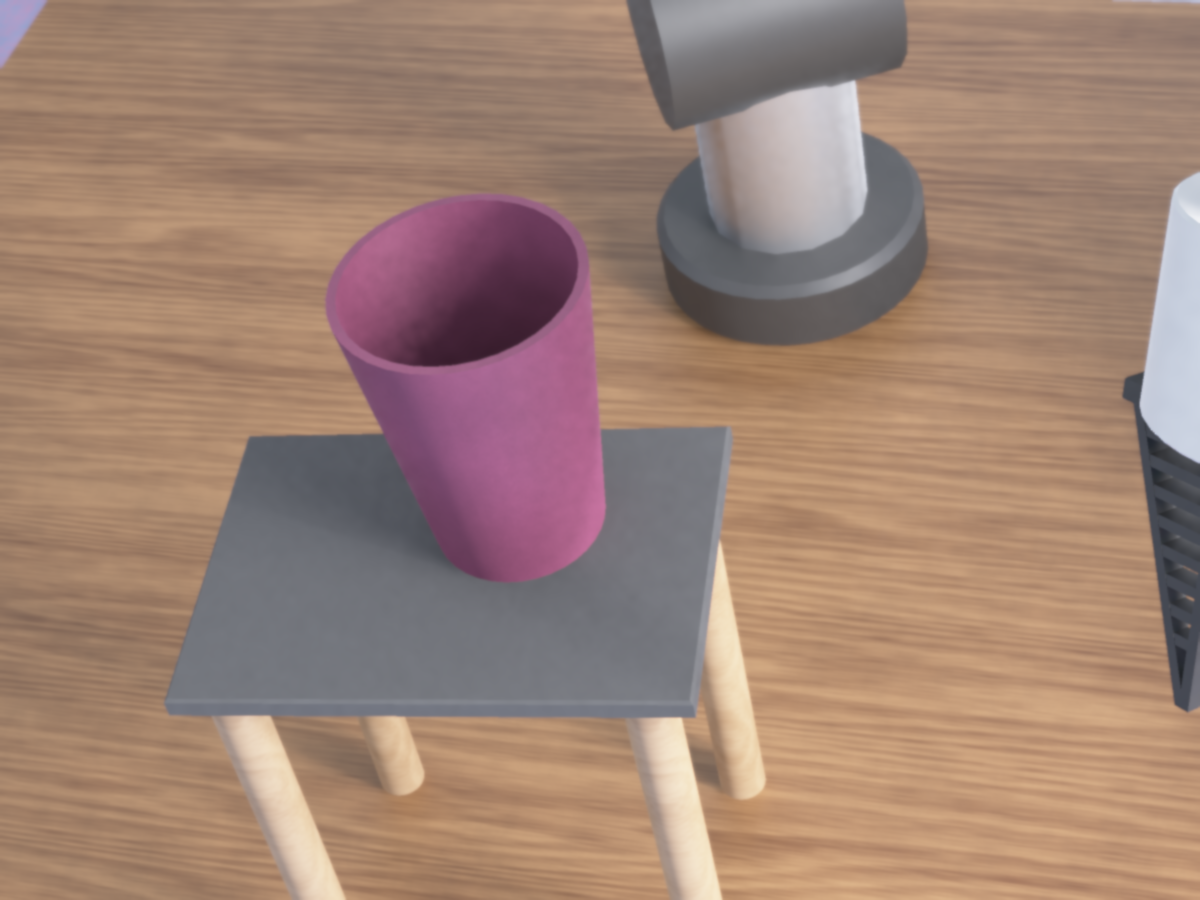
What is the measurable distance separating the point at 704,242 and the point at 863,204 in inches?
2.78

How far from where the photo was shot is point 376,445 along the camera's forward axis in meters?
0.814

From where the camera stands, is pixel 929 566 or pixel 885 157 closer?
pixel 929 566

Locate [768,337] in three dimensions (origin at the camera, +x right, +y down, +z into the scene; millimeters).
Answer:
(72, -48, 1064)

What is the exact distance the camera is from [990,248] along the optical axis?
3.587 feet

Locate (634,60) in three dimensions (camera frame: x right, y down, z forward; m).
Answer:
(0.017, -0.194, 1.233)

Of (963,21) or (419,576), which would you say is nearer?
(419,576)

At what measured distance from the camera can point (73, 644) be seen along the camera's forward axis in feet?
3.332

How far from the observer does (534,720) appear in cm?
94.8

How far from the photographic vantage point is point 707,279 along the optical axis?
1.059 metres

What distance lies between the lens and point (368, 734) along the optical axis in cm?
90.9

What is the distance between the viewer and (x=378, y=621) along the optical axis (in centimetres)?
75.9

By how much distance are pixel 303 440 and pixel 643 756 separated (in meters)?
0.165

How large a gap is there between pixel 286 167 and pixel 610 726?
1.318ft

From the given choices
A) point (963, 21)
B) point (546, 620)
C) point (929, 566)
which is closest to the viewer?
point (546, 620)

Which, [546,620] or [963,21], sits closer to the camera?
[546,620]

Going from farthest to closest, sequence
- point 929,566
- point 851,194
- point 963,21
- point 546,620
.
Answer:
point 963,21 → point 851,194 → point 929,566 → point 546,620

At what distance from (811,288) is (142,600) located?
12.13 inches

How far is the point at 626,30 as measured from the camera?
1251 millimetres

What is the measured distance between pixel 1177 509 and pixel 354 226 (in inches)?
25.07

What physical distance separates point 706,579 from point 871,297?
13.21 inches

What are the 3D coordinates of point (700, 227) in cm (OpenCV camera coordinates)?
(4.4, -9.7, 108.1)

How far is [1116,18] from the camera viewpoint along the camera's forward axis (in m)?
1.193
